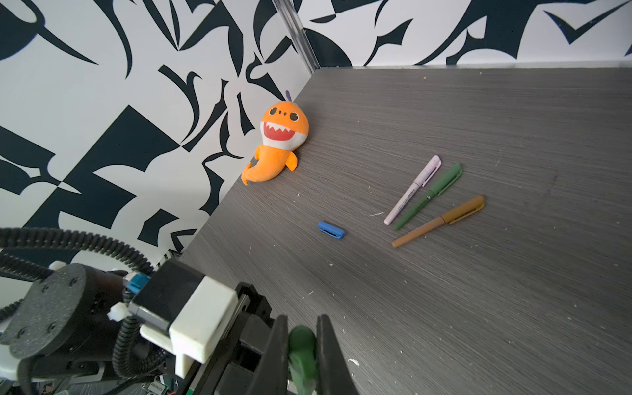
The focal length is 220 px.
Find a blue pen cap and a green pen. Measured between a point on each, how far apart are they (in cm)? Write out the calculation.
Blue pen cap: at (328, 229), depth ~ 41.6 cm
Green pen: at (455, 171), depth ~ 34.7 cm
Difference across the image ~ 21.4 cm
Depth difference = 41.6 - 34.7 = 6.9 cm
Total distance = sqrt(difference across the image**2 + depth difference**2) = sqrt(21.4**2 + 6.9**2) = 22.5 cm
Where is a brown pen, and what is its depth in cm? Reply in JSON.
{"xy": [475, 204], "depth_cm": 31.2}
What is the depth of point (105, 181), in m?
0.528
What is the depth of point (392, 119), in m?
0.474
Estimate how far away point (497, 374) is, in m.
0.238
